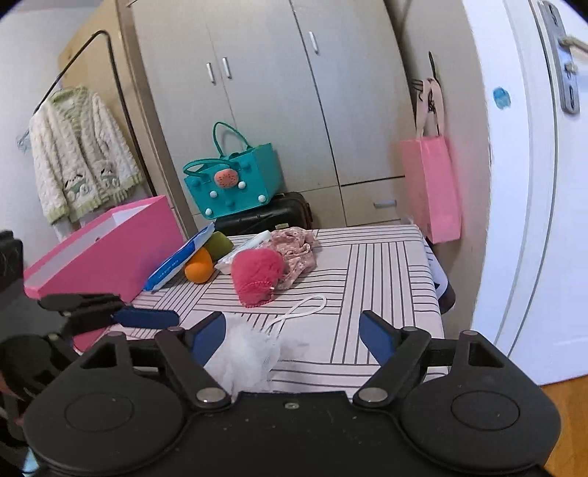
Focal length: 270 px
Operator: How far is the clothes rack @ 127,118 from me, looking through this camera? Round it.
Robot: 82 cm
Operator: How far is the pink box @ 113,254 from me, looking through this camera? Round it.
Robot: 34 cm
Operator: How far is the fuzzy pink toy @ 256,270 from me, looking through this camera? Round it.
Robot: 29 cm
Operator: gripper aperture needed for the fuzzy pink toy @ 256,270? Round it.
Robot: 6 cm
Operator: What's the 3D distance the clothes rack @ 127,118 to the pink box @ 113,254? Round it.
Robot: 81 cm
